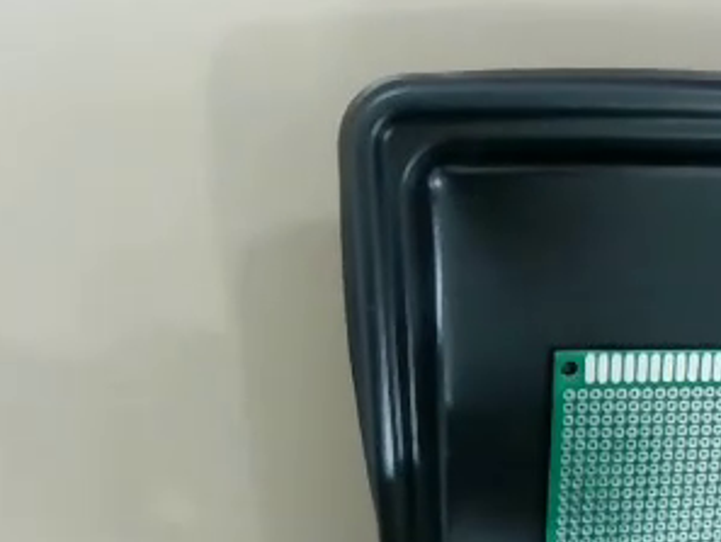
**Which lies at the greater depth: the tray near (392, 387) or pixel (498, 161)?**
Looks like pixel (498, 161).

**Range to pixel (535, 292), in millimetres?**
The camera is 154 millimetres from pixel (535, 292).

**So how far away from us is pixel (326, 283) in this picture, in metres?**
Estimated at 0.16 metres.

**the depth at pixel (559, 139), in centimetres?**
14 centimetres or so.

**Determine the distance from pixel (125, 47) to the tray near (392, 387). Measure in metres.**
Estimated: 0.08 metres.

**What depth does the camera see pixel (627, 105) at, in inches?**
I'd estimate 5 inches.

